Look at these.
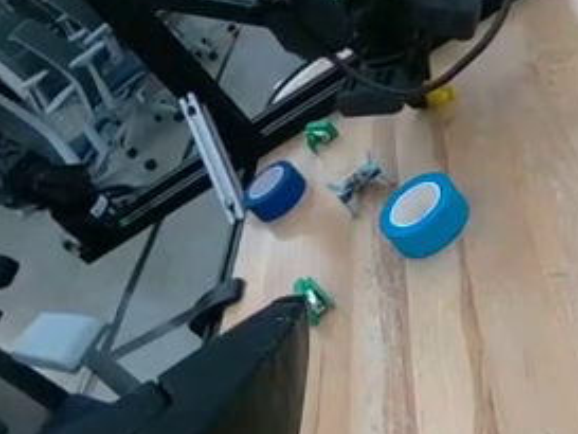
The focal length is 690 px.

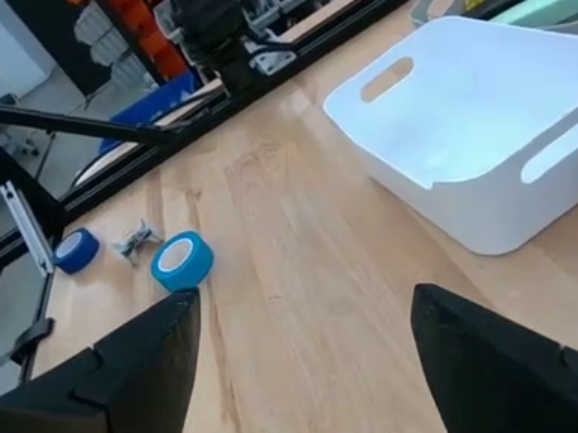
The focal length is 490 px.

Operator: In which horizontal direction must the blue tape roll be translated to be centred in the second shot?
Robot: right
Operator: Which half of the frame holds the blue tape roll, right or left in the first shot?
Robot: right
